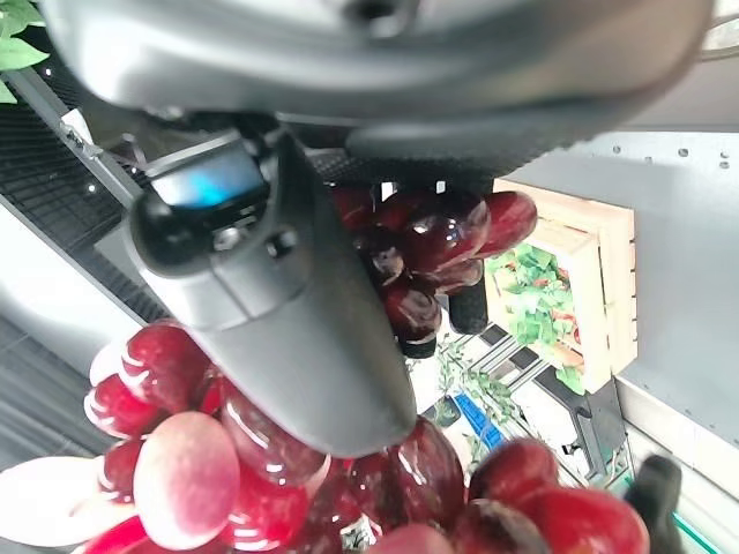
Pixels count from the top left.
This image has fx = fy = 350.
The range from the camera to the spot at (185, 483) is 3.0 inches.
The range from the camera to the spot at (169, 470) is 3.0 inches.
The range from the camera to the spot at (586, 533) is 3.5 inches.
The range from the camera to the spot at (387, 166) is 2.9 inches.
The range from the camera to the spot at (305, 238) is 2.2 inches.
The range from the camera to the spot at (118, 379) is 3.6 inches.
